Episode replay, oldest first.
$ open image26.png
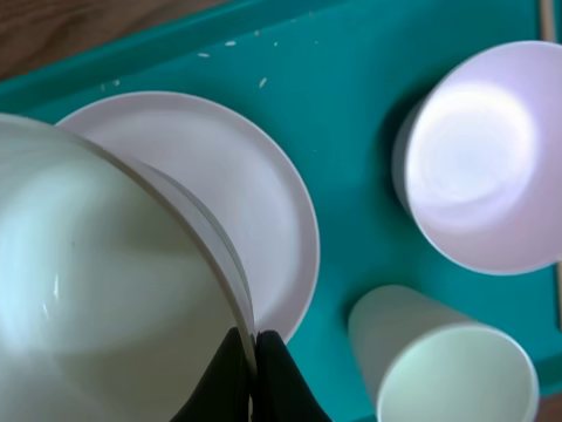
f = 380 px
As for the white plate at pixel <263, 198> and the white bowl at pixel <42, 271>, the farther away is the white plate.
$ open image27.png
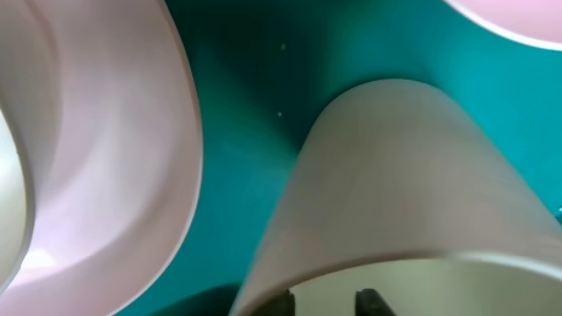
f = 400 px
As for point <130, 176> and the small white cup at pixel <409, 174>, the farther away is point <130, 176>.
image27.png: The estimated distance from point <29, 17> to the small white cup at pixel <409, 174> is 107 mm.
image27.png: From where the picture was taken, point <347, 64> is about 128 mm away.
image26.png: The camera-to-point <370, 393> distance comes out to 188 mm.
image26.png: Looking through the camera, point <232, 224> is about 235 mm away.
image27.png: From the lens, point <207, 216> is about 157 mm away.
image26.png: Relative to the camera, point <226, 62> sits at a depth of 222 mm.
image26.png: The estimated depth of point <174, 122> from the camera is 211 mm.
